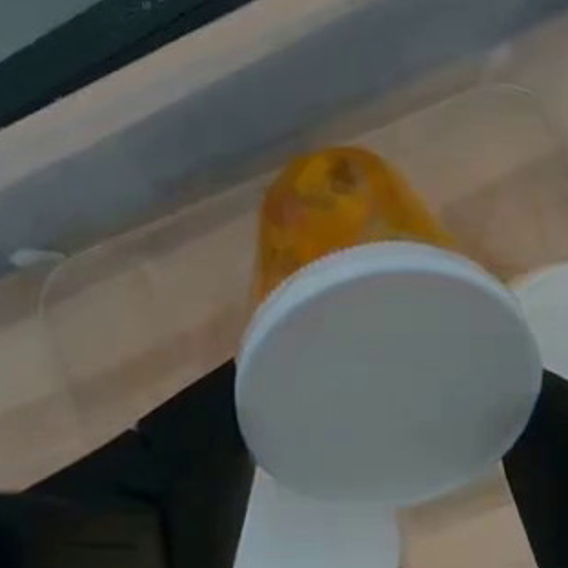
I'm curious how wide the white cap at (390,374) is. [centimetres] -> ~4.2 centimetres.
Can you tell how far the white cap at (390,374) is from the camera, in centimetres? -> ~8.1 centimetres.
